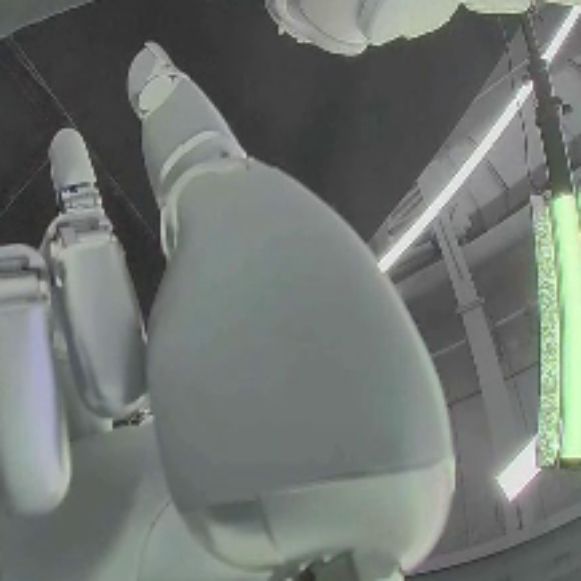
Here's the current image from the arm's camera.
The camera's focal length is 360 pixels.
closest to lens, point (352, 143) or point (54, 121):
point (54, 121)
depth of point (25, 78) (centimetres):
58.6
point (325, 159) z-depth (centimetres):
118.6
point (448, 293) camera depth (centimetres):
274.2
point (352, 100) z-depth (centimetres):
115.0
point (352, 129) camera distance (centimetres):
119.4
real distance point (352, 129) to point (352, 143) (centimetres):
3.8
